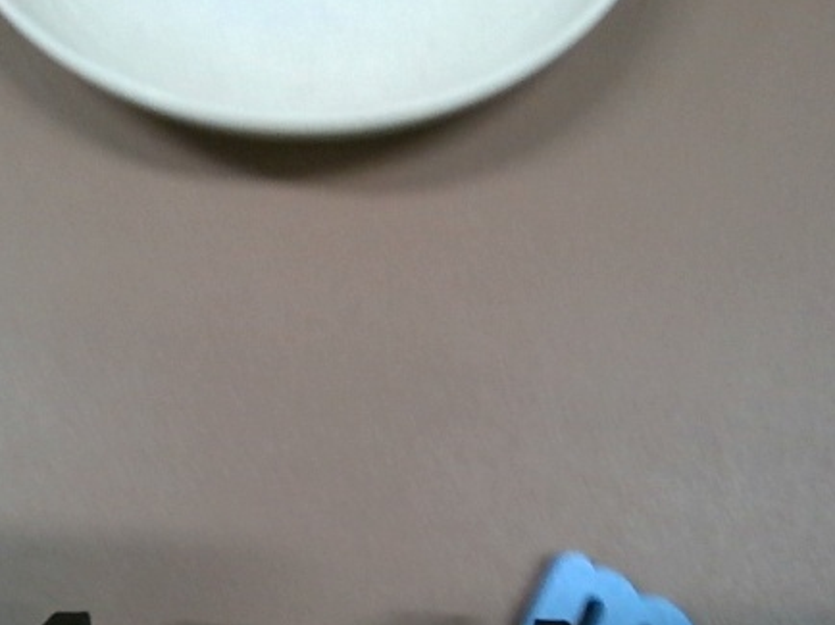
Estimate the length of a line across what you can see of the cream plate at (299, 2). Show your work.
Actual span ≈ 14.5 cm
Opposite edges: (6, 21), (599, 21)
Apparent span = 599 − 6 = 593 px
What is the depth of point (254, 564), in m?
0.179
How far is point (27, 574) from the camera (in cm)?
17.7
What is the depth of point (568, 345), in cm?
19.2
